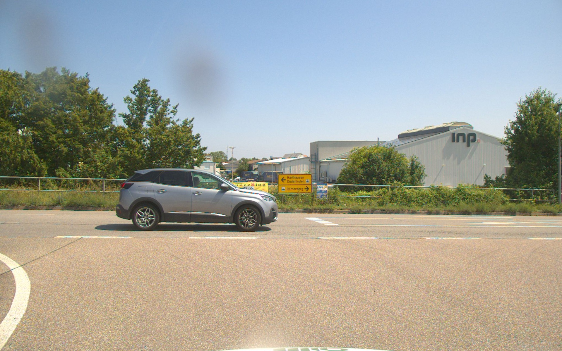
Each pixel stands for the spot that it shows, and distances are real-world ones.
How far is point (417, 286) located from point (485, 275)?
1.52 metres

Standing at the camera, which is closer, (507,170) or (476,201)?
(476,201)

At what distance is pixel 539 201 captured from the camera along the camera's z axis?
2817cm

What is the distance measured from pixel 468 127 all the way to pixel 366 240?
186 ft

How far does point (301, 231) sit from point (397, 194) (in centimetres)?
1414

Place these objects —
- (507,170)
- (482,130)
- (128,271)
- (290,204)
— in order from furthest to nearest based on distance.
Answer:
(482,130), (507,170), (290,204), (128,271)

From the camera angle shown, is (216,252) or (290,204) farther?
(290,204)

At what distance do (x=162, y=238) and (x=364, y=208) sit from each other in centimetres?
1354

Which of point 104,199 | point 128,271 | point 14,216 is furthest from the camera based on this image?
point 14,216

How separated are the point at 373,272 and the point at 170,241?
490 centimetres

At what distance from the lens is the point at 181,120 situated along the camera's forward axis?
92.7 feet

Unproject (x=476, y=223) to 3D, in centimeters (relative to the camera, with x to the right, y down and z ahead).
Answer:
(687, 175, 1702)

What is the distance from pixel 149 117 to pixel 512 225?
20.5m

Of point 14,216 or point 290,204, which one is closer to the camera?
point 14,216

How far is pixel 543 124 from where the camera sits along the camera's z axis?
2860 cm

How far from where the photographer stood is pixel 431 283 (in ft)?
22.1

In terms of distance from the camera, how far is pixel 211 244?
10182 mm

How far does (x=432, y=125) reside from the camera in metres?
71.1

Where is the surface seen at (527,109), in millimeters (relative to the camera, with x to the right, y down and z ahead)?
(15174, -3794, 29674)

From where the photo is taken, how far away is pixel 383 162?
37.9 metres

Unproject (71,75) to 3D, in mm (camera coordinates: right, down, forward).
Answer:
(-12352, -5334, 27247)

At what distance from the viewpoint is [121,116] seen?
1076 inches

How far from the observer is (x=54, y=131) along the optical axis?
82.8 feet
